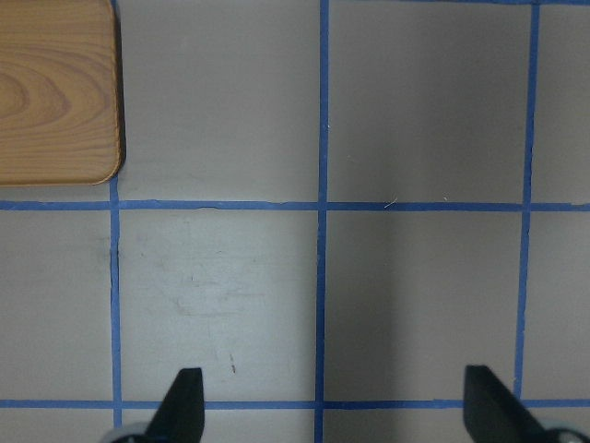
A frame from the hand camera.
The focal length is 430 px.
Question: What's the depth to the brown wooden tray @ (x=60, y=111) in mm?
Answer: 484 millimeters.

